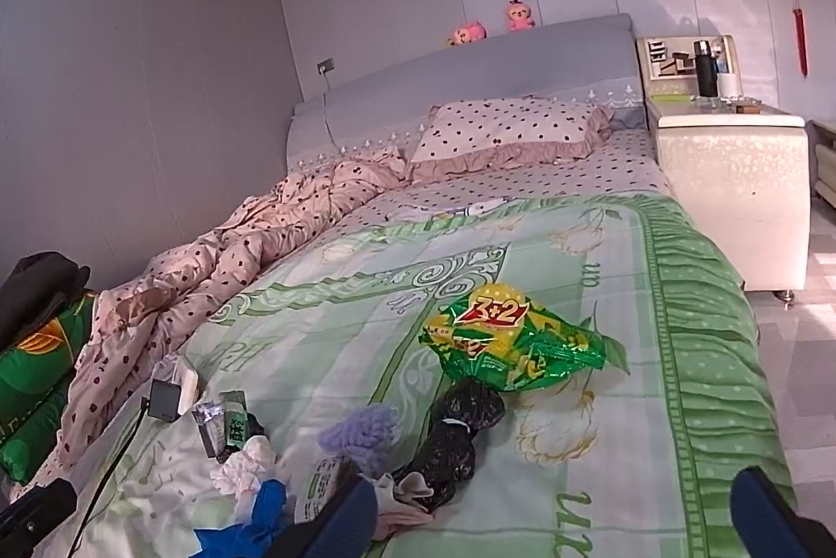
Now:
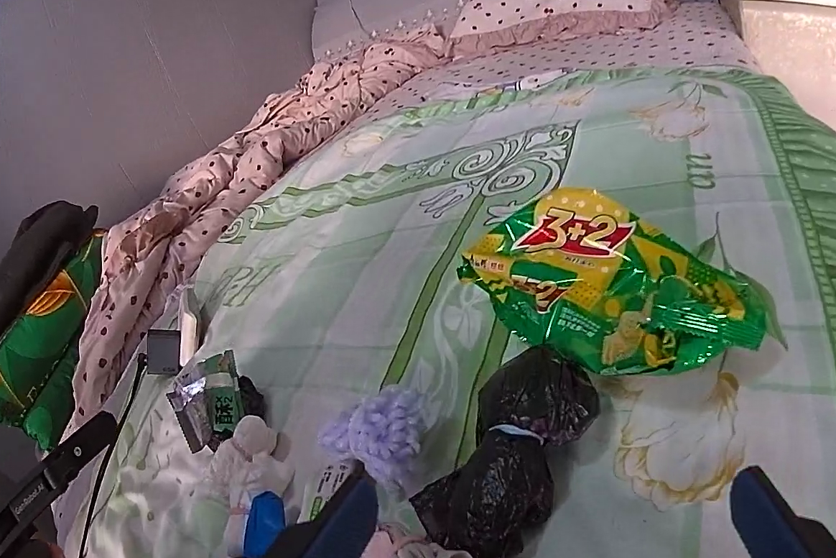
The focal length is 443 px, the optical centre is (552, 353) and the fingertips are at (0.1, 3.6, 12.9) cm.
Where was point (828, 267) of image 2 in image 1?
[669, 327]
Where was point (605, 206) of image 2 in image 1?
[511, 294]
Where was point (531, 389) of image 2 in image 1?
[462, 398]
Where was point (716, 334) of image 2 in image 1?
[570, 358]
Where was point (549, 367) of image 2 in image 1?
[474, 387]
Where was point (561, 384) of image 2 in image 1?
[481, 395]
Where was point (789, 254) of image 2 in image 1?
[642, 321]
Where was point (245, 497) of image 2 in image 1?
[255, 483]
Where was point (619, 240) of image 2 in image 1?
[520, 315]
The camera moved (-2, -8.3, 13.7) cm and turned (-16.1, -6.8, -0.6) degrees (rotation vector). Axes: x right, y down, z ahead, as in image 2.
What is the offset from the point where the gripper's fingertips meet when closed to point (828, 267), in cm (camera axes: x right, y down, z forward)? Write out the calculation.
Same point in image 1: (669, 327)
Lens distortion: too large to triangulate
Depth by eye ≈ 25.3 cm
Right of the camera ≈ 18.7 cm
Down from the camera ≈ -5.8 cm
Offset = (right, down, depth) - fingertips = (18.7, -5.8, 25.3) - (0.1, 3.6, 12.9) = (18.6, -9.4, 12.4) cm
Is that point where the fingertips would close? no
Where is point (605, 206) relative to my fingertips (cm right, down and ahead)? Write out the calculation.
Same point in image 1: (511, 294)
Lens distortion: too large to triangulate
Depth by eye ≈ 23.8 cm
Right of the camera ≈ 3.0 cm
Down from the camera ≈ -8.3 cm
Offset = (right, down, depth) - fingertips = (3.0, -8.3, 23.8) - (0.1, 3.6, 12.9) = (2.9, -11.9, 10.9) cm
Is that point where the fingertips would close? no
